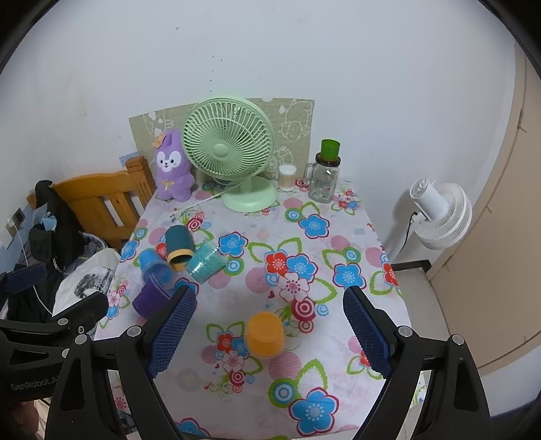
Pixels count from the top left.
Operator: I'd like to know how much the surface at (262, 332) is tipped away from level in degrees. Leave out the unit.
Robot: 1
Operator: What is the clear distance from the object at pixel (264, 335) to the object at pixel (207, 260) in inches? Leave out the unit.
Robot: 5.9
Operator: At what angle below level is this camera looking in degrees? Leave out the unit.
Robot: 43
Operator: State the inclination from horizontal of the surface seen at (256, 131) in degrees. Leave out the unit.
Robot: 80
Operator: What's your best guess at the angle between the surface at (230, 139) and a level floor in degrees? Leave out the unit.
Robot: 87
